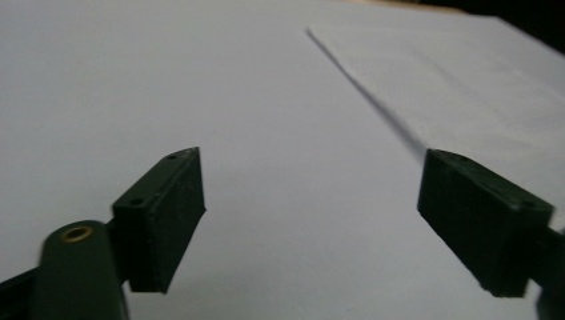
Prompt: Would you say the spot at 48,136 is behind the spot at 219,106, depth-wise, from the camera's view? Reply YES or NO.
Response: NO

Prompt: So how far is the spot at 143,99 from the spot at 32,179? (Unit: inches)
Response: 3.4

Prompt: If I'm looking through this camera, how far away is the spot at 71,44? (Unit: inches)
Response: 9.6

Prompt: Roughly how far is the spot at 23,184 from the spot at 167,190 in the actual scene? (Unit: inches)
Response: 5.4

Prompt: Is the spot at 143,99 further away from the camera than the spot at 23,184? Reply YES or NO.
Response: YES

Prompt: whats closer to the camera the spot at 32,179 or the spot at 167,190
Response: spot at 167,190

